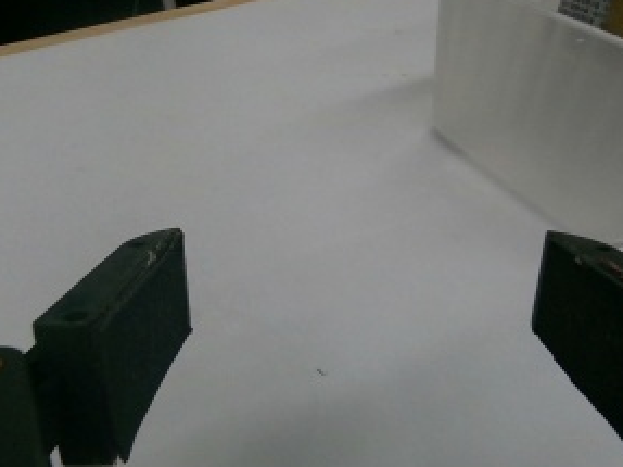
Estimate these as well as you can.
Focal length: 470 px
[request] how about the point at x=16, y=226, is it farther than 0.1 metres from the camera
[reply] yes
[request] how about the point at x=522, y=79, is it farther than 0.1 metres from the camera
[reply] yes
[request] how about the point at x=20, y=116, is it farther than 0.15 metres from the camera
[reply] yes
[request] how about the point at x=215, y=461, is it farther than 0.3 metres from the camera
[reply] no
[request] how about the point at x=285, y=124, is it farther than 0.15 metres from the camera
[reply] yes
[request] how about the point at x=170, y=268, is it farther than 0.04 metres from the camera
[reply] yes
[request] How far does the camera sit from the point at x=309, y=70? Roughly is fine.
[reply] 0.34 metres
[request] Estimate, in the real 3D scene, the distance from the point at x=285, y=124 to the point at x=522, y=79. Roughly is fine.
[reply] 0.14 metres
